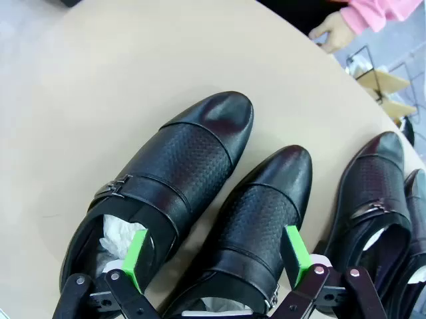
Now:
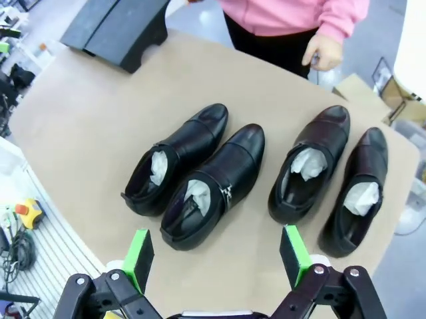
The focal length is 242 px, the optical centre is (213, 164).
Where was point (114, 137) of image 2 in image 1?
[26, 128]
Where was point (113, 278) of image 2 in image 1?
on the gripper
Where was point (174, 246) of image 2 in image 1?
out of view
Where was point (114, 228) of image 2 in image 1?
[44, 299]
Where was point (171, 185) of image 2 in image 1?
[154, 274]
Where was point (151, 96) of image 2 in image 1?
[98, 51]
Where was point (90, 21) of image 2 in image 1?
out of view
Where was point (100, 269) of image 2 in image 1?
[30, 312]
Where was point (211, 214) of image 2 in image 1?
out of view
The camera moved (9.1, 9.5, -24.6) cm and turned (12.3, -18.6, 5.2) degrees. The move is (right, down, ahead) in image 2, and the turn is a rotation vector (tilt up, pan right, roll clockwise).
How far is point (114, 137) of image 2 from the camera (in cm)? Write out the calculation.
Match in image 1: (26, 128)
Lens distortion: too large to triangulate
Estimated depth ≈ 54.8 cm
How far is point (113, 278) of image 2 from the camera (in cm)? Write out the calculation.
Match in image 1: it moves with the camera, so can't triangulate
Estimated depth ≈ 8.7 cm
